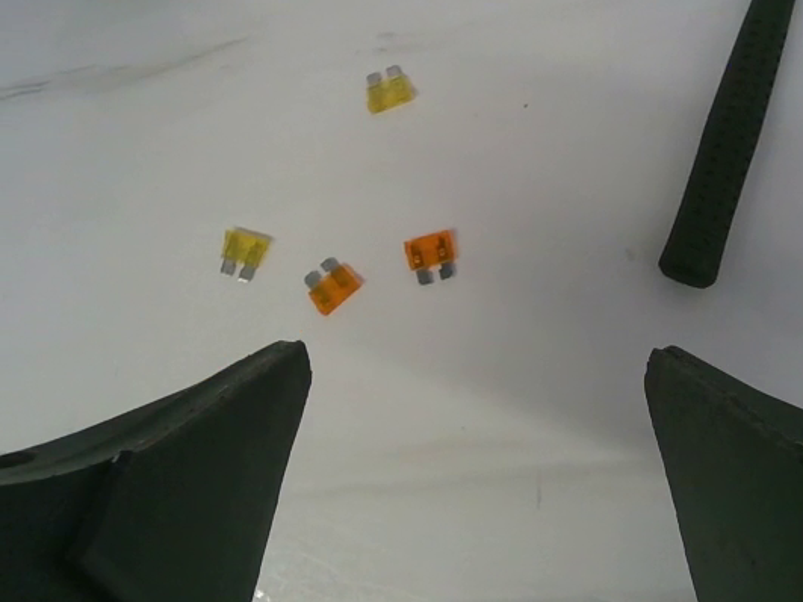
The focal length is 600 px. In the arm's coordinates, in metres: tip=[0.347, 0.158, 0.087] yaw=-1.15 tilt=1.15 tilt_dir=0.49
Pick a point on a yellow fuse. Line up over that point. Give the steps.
Yellow fuse: at (244, 247)
Where the gripper would land: (505, 386)
Gap right in the image ≈ -0.110 m
Gap up in the image ≈ 0.060 m
Image right, in the arm's axes = (cos(yaw), sin(yaw)) = (cos(-1.15), sin(-1.15)) = (0.408, -0.913)
Image up, in the arm's axes = (-sin(yaw), cos(yaw)) = (0.913, 0.408)
Move = gap right * image right + gap up * image up = -0.110 * (0.408, -0.913) + 0.060 * (0.913, 0.408) = (0.010, 0.125) m
Goal = tip + move = (0.347, 0.158) + (0.010, 0.125) = (0.357, 0.283) m
Distance to move = sqrt(0.010^2 + 0.125^2) = 0.125 m
Lined up already (within 0.02 m)? 0.125 >= 0.02, so no
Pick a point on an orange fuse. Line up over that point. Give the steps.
Orange fuse: at (434, 250)
Where the gripper would land: (505, 386)
Gap right in the image ≈ -0.027 m
Gap up in the image ≈ 0.054 m
Image right, in the arm's axes = (cos(yaw), sin(yaw)) = (cos(-1.15), sin(-1.15)) = (0.408, -0.913)
Image up, in the arm's axes = (-sin(yaw), cos(yaw)) = (0.913, 0.408)
Move = gap right * image right + gap up * image up = -0.027 * (0.408, -0.913) + 0.054 * (0.913, 0.408) = (0.038, 0.047) m
Goal = tip + move = (0.347, 0.158) + (0.038, 0.047) = (0.385, 0.205) m
Distance to move = sqrt(0.038^2 + 0.047^2) = 0.060 m
Lined up already (within 0.02 m)? 0.060 >= 0.02, so no
